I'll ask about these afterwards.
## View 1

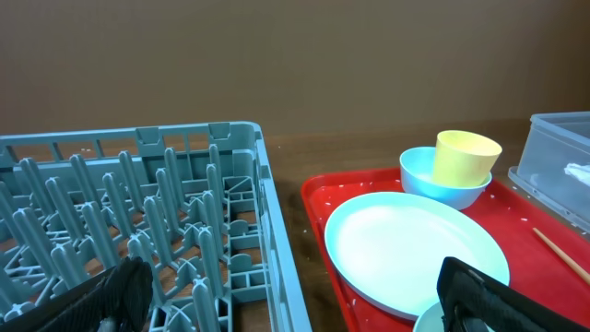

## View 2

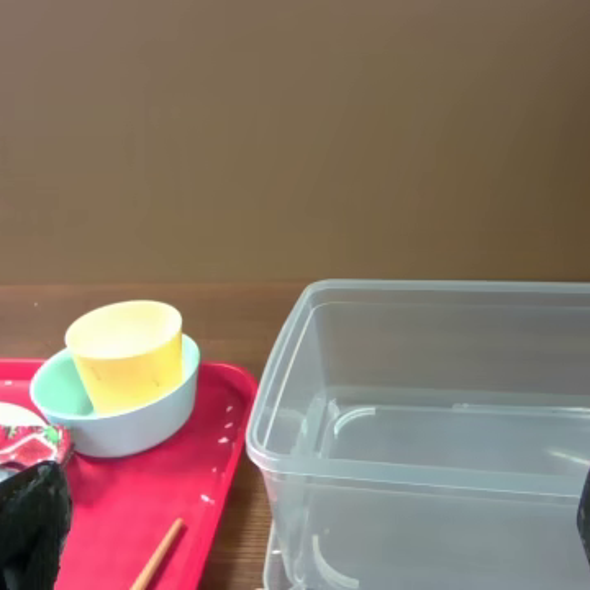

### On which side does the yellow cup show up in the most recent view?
Left.

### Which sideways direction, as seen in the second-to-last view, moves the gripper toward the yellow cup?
Right.

